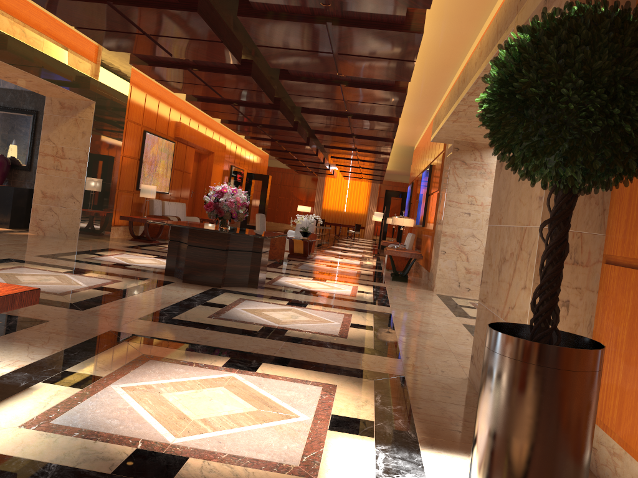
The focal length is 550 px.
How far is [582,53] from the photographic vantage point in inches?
65.2

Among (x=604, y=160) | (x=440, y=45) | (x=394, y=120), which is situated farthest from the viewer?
(x=394, y=120)

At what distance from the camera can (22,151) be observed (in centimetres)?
1204

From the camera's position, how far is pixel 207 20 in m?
6.86

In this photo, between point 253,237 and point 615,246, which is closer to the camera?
point 615,246

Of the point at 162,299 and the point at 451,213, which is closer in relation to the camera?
the point at 162,299

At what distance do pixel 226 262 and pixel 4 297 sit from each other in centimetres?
463

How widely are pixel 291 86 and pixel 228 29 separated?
214 centimetres

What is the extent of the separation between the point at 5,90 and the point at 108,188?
3244mm

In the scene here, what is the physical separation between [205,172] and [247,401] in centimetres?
1609

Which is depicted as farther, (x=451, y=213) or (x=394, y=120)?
(x=394, y=120)

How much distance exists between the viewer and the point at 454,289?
9.82 m

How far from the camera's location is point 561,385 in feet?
5.81

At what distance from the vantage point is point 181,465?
90.1 inches

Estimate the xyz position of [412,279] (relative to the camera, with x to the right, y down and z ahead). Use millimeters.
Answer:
(1968, 1320, 11588)

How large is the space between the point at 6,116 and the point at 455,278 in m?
10.1

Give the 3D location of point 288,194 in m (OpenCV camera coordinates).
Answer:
(-1.96, -1.42, 35.01)

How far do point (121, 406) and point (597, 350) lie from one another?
7.37ft

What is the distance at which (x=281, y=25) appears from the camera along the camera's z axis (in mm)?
6568

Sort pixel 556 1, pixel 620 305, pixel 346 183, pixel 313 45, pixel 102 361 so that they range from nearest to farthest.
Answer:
pixel 620 305 < pixel 556 1 < pixel 102 361 < pixel 313 45 < pixel 346 183

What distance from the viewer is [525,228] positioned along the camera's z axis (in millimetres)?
3237

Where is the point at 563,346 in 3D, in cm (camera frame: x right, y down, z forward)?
(93, 49, 210)

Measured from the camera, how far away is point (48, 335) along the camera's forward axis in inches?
156
